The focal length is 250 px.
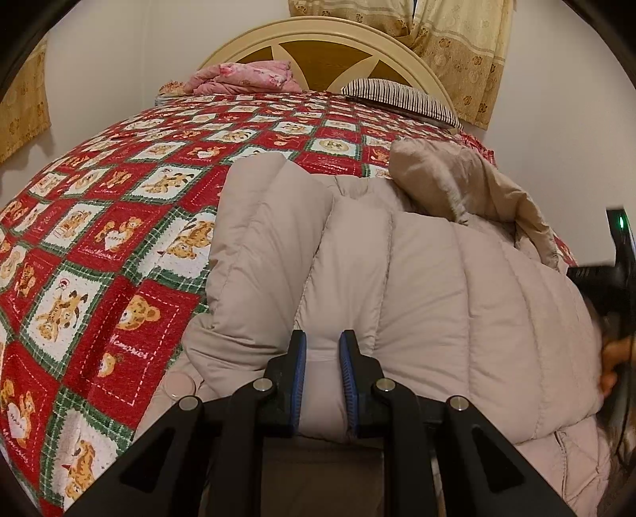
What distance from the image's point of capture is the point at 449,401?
63mm

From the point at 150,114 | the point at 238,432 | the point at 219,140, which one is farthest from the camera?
the point at 150,114

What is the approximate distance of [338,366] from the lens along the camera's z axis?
0.100 m

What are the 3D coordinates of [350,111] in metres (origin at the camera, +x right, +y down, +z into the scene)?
(0.107, -0.537, 0.690)

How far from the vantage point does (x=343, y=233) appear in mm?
145

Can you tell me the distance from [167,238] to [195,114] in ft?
1.815

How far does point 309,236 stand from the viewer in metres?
0.136

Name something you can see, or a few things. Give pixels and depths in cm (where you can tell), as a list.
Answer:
- beige quilted puffer coat [417,278]: 13.1 cm
- bed [119,239]: 15.7 cm
- cream headboard [329,35]

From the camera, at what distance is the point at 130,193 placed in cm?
20.4

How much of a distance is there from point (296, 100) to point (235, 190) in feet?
2.739

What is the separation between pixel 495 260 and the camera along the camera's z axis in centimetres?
15.3

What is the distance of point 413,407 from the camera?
6.2cm

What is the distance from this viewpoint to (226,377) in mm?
92

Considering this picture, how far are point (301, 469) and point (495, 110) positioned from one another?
1906 mm

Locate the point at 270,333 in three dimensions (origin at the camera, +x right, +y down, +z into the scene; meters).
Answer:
(-0.022, 0.028, 0.105)

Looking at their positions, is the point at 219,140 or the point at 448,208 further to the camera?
the point at 219,140

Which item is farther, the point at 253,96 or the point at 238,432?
the point at 253,96
